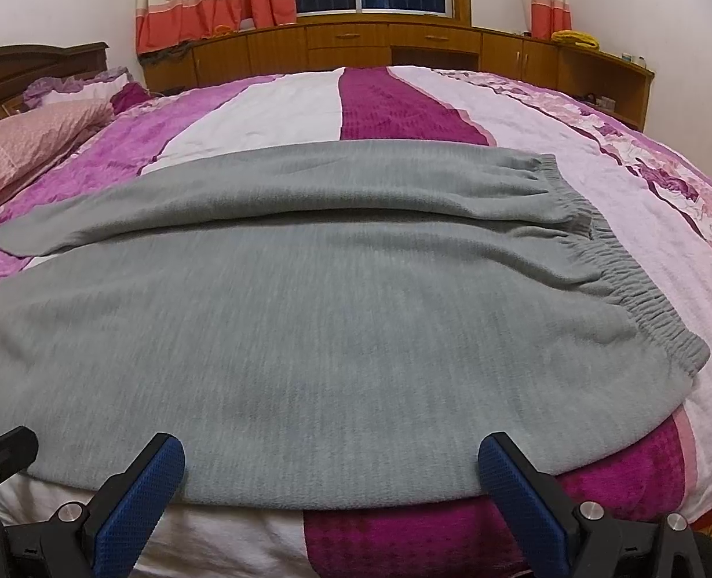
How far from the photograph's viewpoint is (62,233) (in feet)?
0.911

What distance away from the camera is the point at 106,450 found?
106 millimetres

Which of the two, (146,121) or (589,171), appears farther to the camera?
(146,121)

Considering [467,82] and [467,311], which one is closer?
[467,311]

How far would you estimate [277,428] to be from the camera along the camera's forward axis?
119 mm

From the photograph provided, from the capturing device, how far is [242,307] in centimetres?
16.7

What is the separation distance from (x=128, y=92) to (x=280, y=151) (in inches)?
67.10

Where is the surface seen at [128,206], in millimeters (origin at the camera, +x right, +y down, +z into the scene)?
(-217, -88, 290)

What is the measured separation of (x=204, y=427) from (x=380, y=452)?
66mm

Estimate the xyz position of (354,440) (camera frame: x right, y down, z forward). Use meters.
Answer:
(0.000, 0.052, 0.116)

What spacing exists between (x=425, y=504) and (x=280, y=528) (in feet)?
0.162

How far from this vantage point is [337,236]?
20.8 cm

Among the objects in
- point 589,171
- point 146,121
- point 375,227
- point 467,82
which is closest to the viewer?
point 375,227

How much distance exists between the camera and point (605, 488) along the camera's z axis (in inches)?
3.88

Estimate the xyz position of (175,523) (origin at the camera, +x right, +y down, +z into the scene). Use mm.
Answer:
(-64, 82, 94)

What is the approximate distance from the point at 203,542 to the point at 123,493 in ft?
0.165

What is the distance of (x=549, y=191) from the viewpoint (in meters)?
0.259

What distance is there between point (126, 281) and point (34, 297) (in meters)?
0.094

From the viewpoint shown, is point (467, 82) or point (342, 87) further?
point (467, 82)

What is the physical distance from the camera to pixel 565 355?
0.471 feet

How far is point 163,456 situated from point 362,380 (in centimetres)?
7.9

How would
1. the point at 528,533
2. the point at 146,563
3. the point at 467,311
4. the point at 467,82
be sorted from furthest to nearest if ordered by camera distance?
the point at 467,82 > the point at 467,311 > the point at 146,563 > the point at 528,533

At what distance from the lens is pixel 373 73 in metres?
1.114
